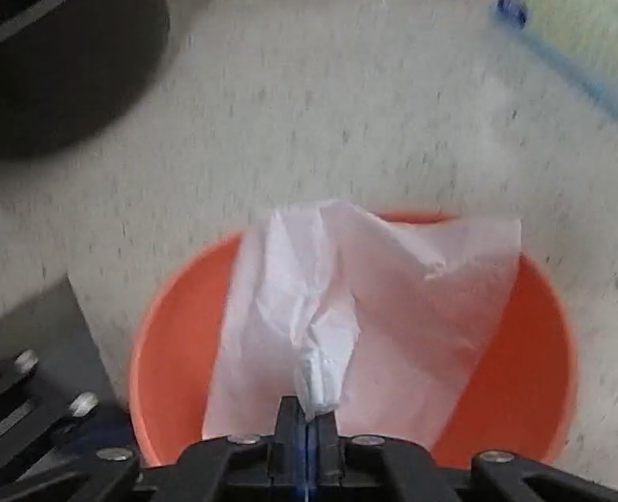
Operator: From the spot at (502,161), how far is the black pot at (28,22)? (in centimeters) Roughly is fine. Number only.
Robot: 28
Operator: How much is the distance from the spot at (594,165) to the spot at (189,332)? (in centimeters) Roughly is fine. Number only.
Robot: 24
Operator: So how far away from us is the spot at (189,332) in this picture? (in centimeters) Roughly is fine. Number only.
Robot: 21
